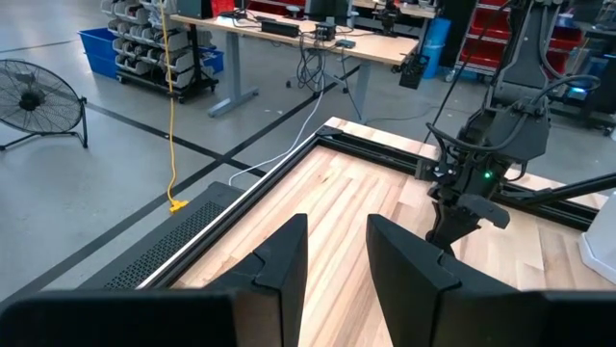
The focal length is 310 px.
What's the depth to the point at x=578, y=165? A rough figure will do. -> Around 103 inches.
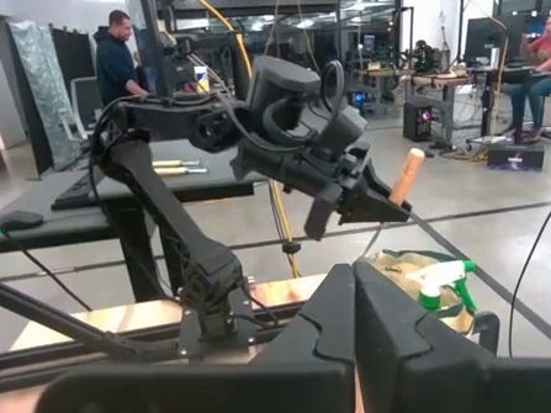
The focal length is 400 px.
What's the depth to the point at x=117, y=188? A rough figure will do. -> Around 43 inches.
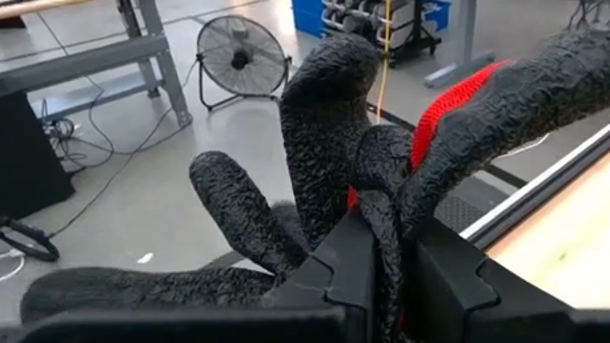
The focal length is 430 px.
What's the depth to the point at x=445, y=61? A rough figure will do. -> Around 122 inches.
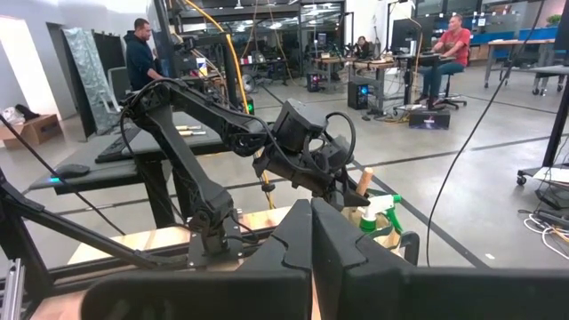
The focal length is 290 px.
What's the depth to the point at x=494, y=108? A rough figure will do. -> Around 187 inches.
